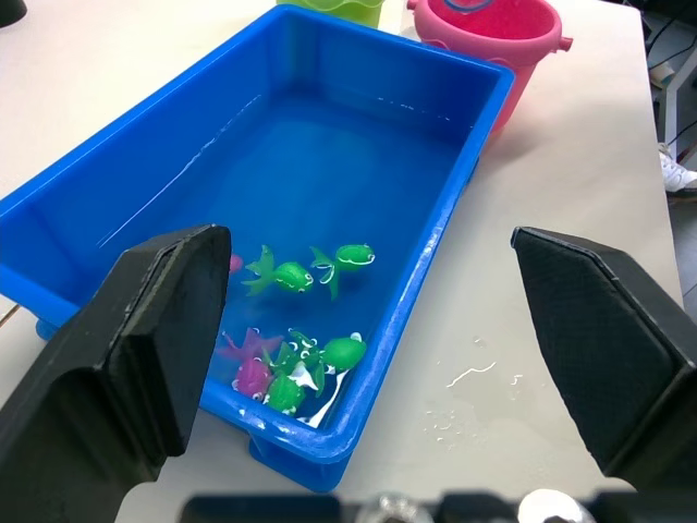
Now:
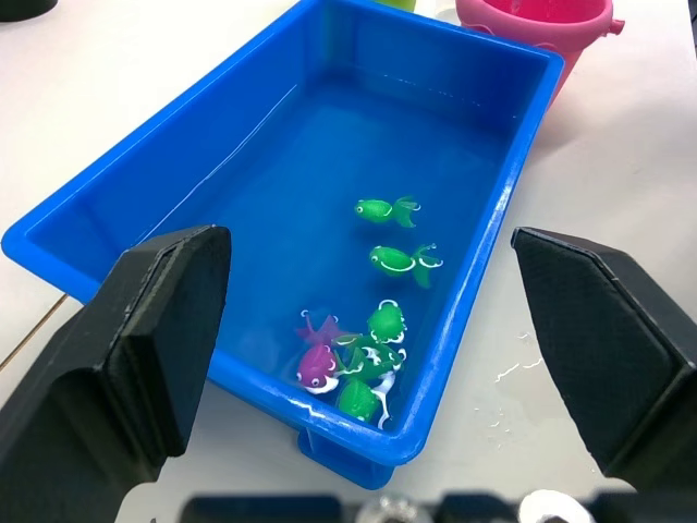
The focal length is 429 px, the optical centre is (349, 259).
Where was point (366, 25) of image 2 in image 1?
[327, 39]
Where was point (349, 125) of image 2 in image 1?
[311, 136]
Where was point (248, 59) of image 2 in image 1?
[207, 71]
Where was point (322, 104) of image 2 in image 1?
[286, 115]
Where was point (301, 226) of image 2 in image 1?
[259, 233]
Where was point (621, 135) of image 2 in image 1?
[576, 146]
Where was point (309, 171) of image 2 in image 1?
[270, 180]
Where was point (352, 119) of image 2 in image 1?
[315, 130]
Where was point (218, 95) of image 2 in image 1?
[176, 105]
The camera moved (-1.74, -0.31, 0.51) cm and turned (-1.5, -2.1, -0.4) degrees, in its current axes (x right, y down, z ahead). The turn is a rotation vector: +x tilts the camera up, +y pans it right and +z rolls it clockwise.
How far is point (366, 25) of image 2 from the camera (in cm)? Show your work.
Same point in image 1: (327, 39)
Lens distortion: small
Corrected for the turn = (327, 39) rotated by (1.5, 2.1, 0.4) degrees = (344, 25)
Parallax in x = 344 - 366 = -22 px
Pixels from centre = 344 - 349 = -5 px
Depth = (focal length * move right - pixels from centre * move ahead) / parallax = (429 * (-1.74) - (-5) * 0.51) / (-22) = (-746.46 - (-2.55)) / (-22) = -743.91 / (-22) = 33.8 cm
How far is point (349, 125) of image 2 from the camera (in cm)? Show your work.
Same point in image 1: (311, 136)
Lens distortion: small
Corrected for the turn = (311, 136) rotated by (1.5, 2.1, 0.4) degrees = (327, 124)
Parallax in x = 327 - 349 = -22 px
Pixels from centre = 327 - 349 = -22 px
Depth = (focal length * move right - pixels from centre * move ahead) / parallax = (429 * (-1.74) - (-22) * 0.51) / (-22) = (-746.46 - (-11.22)) / (-22) = -735.24 / (-22) = 33.4 cm
